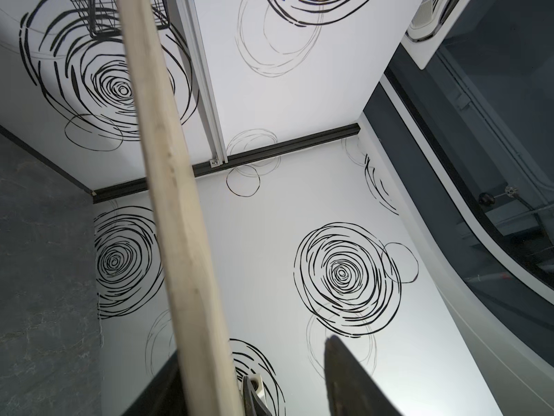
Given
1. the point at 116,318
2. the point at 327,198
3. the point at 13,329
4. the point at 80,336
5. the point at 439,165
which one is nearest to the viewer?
the point at 13,329

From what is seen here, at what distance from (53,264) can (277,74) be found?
2.149 feet

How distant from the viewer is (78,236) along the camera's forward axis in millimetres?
565

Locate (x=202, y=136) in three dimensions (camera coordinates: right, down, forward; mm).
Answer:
(-226, -202, 689)

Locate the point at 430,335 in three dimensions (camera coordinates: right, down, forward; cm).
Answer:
(42.5, 33.3, 66.9)

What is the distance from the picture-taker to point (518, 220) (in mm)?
1956

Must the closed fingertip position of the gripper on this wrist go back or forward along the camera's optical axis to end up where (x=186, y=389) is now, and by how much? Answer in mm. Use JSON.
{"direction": "back", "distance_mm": 41}

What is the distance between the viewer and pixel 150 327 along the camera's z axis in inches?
24.36

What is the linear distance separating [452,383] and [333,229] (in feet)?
1.565

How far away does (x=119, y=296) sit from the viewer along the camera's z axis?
63.8cm

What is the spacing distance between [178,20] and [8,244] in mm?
485

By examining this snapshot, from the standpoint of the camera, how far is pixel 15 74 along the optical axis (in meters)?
0.394

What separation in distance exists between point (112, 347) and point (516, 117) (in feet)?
9.325

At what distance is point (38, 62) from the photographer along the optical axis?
396mm

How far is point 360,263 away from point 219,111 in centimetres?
58.8

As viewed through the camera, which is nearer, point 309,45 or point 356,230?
point 309,45

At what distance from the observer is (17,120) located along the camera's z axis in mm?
454

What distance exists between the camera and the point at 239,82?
1.888 feet

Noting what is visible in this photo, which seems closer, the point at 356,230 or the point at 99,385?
the point at 99,385

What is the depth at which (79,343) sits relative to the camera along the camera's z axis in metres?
0.484

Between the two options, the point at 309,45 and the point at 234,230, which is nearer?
the point at 309,45

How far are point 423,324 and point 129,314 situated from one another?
32.66 inches

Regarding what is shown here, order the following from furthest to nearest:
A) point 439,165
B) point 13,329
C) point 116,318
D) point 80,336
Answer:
1. point 439,165
2. point 116,318
3. point 80,336
4. point 13,329

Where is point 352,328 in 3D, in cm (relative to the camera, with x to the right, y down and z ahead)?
(21.0, 31.6, 66.0)

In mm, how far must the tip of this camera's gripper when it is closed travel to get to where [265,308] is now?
609

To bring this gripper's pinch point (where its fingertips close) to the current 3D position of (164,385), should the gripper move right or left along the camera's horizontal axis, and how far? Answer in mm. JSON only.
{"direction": "left", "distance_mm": 26}

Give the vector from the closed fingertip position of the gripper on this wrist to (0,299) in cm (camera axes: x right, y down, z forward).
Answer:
(-44.4, 8.6, 25.4)
